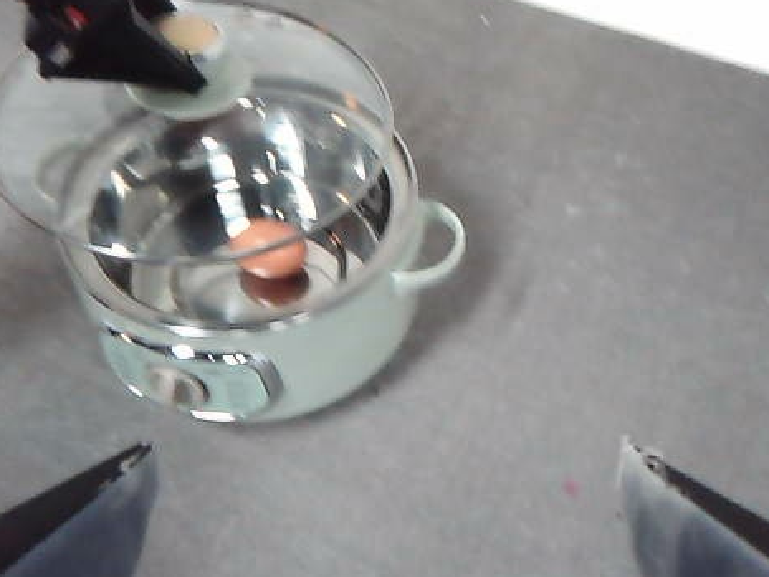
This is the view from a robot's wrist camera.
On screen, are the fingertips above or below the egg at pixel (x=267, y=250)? Below
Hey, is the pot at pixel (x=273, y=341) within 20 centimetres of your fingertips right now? Nope
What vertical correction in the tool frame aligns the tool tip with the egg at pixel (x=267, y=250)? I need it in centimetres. Down: 6.3 centimetres
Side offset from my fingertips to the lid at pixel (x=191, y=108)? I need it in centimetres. Left: 14.2 centimetres
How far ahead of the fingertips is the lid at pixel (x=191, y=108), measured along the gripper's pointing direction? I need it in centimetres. 41.1 centimetres
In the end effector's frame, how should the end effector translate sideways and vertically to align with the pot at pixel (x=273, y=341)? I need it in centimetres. Left: 7.6 centimetres, down: 10.0 centimetres
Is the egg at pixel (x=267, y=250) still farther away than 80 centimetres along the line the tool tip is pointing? Nope
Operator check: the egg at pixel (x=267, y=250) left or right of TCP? Left
